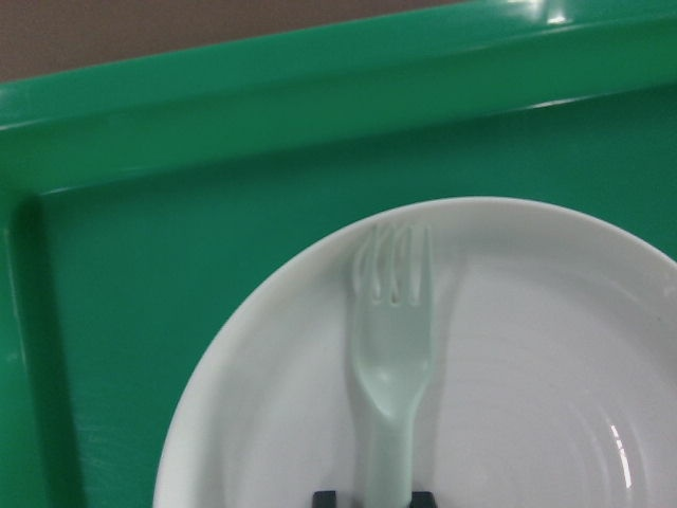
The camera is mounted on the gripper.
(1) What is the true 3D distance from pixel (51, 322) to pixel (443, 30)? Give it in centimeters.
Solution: Somewhere around 15 centimeters.
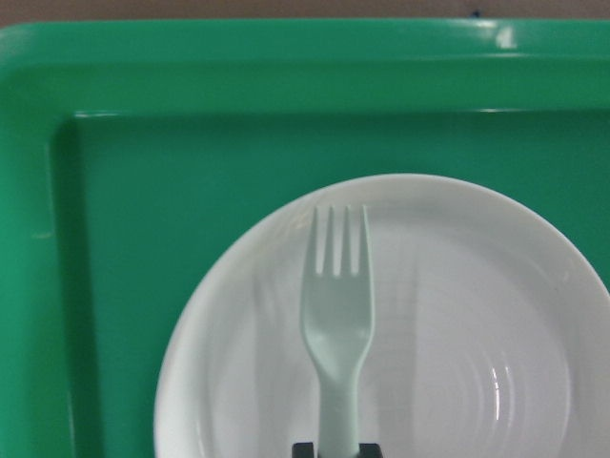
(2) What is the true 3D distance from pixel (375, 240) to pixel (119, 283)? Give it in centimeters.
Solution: Somewhere around 10 centimeters.
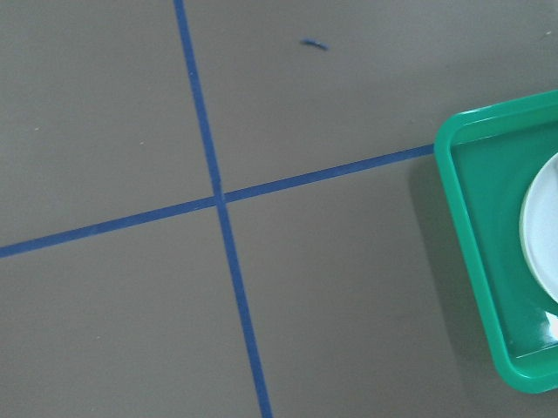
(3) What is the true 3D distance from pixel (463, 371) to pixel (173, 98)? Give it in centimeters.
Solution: Somewhere around 38 centimeters.
